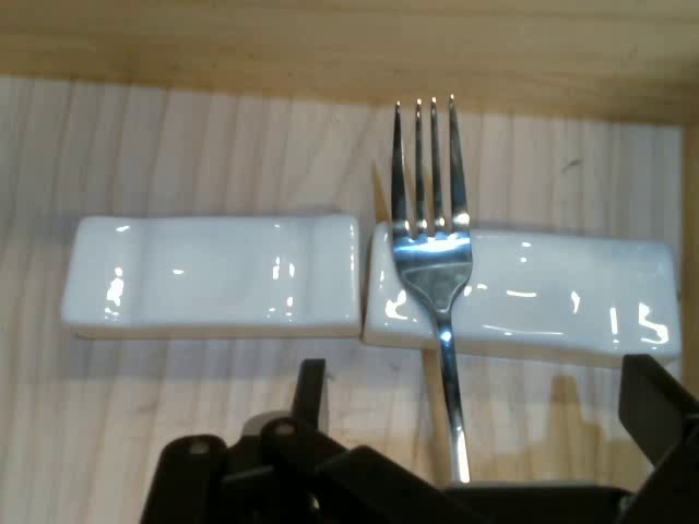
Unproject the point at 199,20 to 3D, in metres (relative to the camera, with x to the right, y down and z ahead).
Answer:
(-0.051, -0.082, 0.225)

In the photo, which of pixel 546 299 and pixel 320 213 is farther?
pixel 320 213

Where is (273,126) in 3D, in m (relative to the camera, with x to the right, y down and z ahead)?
(-0.031, -0.054, 0.265)

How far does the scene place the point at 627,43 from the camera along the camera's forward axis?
0.21 m

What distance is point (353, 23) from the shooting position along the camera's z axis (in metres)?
0.22

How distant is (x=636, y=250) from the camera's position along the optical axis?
0.23 meters

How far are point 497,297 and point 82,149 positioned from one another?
17.3 centimetres

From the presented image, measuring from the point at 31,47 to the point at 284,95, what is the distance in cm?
9.7

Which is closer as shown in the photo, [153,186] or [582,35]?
[582,35]

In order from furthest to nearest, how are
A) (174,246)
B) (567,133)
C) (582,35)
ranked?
(567,133) > (174,246) > (582,35)

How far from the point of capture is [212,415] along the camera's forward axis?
0.24m

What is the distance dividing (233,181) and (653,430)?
0.17 m

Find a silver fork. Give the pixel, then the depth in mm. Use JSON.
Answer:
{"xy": [436, 257], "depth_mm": 223}

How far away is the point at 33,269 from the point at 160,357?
0.203 ft

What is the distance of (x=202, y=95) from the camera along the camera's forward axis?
0.883 ft

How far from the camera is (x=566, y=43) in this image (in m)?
0.21

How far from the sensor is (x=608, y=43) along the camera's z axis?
8.35 inches

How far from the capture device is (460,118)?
26.0 centimetres
